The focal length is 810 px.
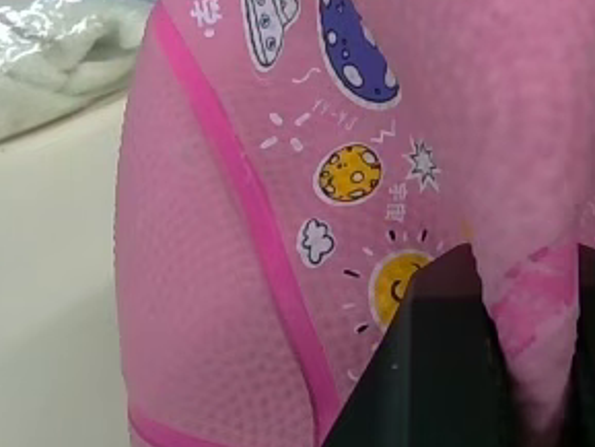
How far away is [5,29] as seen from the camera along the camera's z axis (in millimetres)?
400

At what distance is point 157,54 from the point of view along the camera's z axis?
0.152 metres

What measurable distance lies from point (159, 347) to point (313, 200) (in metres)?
0.033

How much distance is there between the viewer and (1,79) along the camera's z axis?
1.331 ft

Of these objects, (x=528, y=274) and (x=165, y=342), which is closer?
(x=528, y=274)

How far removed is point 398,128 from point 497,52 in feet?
0.202

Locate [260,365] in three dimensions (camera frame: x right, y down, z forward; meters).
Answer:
(-0.005, 0.021, 0.123)

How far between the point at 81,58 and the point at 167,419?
0.313m

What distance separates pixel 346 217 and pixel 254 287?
0.059 ft

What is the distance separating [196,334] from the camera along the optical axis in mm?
130

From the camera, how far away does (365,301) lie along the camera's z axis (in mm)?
119

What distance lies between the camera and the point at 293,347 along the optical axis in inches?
4.78

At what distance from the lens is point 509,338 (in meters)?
0.067

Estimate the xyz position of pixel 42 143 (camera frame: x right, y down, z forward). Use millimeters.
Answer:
(-128, -42, 440)

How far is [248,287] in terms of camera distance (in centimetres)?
13.0

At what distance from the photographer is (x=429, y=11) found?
8.2 cm

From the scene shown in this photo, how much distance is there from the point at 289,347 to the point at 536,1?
0.067 m

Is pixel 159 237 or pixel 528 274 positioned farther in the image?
pixel 159 237

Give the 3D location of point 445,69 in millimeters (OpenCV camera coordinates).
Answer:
(15, -15, 78)
